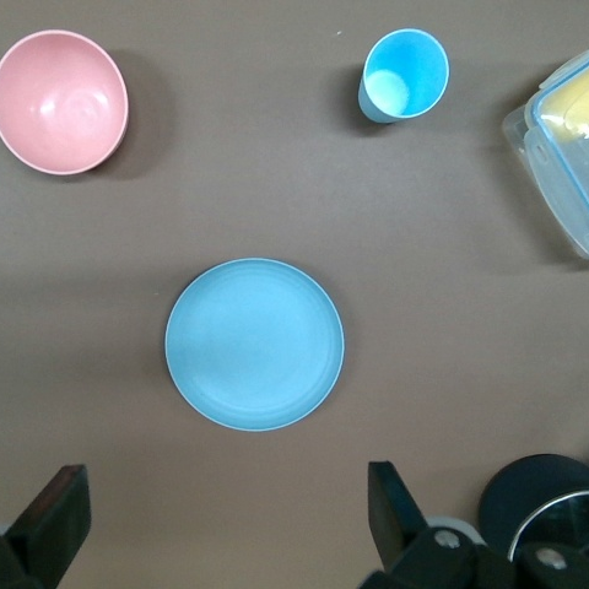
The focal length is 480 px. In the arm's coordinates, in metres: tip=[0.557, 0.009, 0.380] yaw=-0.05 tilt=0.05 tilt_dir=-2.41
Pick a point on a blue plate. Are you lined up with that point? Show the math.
Blue plate: at (254, 331)
Where the gripper would land: (261, 297)
Gap right in the picture ~ -0.008 m
Gap up in the picture ~ -0.039 m
Picture right, in the arm's axes = (cos(yaw), sin(yaw)) = (cos(-0.05), sin(-0.05)) = (0.999, -0.050)
Picture up, in the arm's axes = (-sin(yaw), cos(yaw)) = (0.050, 0.999)
Move = gap right * picture right + gap up * picture up = -0.008 * (0.999, -0.050) + (-0.039) * (0.050, 0.999) = (-0.010, -0.039) m
Target = tip + move = (0.557, 0.009) + (-0.010, -0.039) = (0.547, -0.030) m
Distance to move = sqrt((-0.010)**2 + (-0.039)**2) = 0.040 m
Lined up (within 0.02 m)? 0.040 >= 0.02, so no
